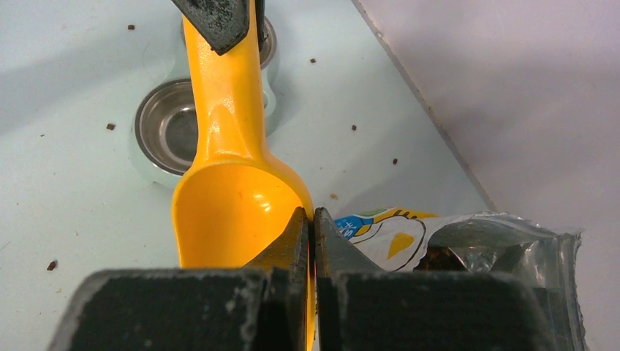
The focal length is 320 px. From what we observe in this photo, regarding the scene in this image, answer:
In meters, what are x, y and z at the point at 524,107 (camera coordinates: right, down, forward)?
(0.320, -0.104, 0.471)

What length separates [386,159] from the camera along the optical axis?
1.774 ft

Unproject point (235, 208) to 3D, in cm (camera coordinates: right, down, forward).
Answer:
(-3.5, 1.5, 14.4)

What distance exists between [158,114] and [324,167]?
0.813ft

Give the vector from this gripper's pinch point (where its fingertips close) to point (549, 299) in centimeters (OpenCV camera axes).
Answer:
(17.5, 7.3, 7.9)

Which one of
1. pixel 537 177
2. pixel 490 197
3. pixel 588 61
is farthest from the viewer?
pixel 490 197

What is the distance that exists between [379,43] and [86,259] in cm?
58.5

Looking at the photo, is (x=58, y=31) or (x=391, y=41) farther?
(x=391, y=41)

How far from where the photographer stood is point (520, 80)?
45.8cm

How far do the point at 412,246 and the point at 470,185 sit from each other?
0.460 m

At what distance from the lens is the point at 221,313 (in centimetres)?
3.1

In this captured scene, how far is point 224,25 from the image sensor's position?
3.58 inches

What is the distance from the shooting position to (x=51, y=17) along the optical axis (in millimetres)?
430

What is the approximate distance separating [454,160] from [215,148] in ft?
1.822

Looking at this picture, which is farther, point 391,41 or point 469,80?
point 391,41

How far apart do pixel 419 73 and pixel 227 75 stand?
0.556 meters

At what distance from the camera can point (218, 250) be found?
0.150 meters

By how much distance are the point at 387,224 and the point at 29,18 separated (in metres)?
0.538

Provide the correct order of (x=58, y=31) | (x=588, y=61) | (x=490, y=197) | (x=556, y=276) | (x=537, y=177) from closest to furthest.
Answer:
(x=556, y=276), (x=588, y=61), (x=58, y=31), (x=537, y=177), (x=490, y=197)

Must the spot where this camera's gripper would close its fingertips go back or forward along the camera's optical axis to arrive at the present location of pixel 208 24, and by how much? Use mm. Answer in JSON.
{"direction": "back", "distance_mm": 59}

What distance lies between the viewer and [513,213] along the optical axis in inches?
22.69

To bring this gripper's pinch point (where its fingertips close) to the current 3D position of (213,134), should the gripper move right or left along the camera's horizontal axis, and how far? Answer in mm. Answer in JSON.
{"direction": "left", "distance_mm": 36}

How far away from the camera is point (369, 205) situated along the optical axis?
50.8 centimetres

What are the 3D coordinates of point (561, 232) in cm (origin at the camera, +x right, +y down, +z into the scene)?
(18.0, 4.1, 22.6)

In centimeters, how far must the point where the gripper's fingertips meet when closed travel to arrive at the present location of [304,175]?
33.8

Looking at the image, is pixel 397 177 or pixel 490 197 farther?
pixel 490 197

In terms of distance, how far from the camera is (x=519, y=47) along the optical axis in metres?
0.437
